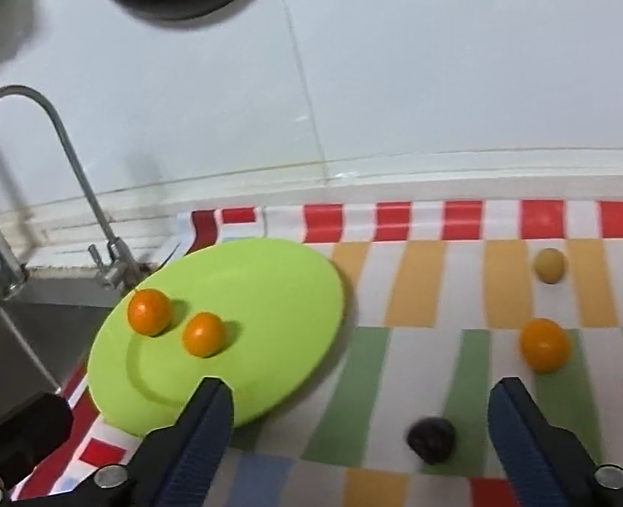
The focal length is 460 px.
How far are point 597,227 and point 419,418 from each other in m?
0.241

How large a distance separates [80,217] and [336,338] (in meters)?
0.436

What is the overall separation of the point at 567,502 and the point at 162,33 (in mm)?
471

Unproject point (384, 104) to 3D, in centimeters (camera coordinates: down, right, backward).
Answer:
(-13.3, 6.3, -39.1)

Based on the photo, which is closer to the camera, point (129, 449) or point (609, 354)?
point (609, 354)

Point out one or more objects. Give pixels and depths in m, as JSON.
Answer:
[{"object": "dark fruit", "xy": [431, 439], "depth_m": 0.224}]

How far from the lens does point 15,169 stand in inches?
23.13

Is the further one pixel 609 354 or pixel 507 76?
pixel 507 76

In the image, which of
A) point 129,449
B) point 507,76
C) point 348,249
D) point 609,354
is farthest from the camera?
point 348,249

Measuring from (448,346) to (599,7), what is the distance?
0.295 metres

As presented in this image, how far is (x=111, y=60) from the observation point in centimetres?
43.6

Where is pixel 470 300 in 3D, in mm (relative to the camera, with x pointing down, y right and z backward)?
(35, 118, -329)

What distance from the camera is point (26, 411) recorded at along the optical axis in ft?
0.358

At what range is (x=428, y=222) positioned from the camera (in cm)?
41.3

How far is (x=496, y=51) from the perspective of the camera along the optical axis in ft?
1.087

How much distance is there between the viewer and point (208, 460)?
9.7 centimetres

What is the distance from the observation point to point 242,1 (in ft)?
1.198

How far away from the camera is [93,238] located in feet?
1.920
